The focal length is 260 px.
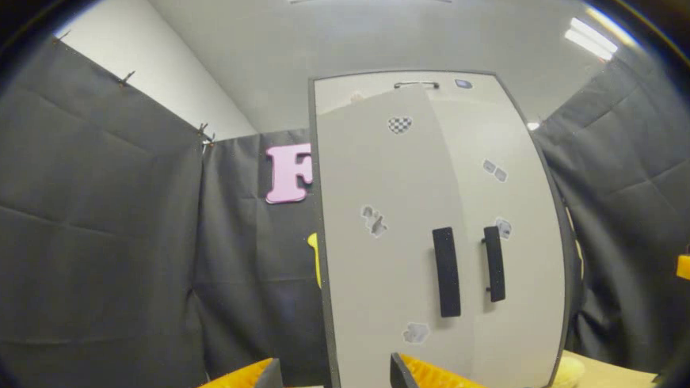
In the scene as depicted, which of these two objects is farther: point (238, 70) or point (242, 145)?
point (238, 70)

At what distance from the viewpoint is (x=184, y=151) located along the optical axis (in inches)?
27.01

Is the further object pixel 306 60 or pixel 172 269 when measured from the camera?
pixel 306 60

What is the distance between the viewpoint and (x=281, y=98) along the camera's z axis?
1498 mm

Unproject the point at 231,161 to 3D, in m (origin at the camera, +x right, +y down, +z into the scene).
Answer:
(-0.345, -0.122, 0.723)

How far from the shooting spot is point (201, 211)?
2.180ft

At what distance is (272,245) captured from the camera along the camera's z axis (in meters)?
0.63

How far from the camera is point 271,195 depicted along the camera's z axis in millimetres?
681

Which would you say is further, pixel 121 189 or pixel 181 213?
pixel 181 213

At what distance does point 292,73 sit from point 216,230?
115.2 cm

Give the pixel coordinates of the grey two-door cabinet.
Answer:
(379,180)

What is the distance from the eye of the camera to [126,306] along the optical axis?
1.129 feet

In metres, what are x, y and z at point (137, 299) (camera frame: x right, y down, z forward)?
(-0.475, 0.250, 0.383)

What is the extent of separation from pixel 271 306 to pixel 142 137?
638 millimetres

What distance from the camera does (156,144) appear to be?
1.858ft

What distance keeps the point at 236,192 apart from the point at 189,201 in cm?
15.3

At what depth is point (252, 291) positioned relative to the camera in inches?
23.14

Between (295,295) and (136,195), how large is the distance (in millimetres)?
508
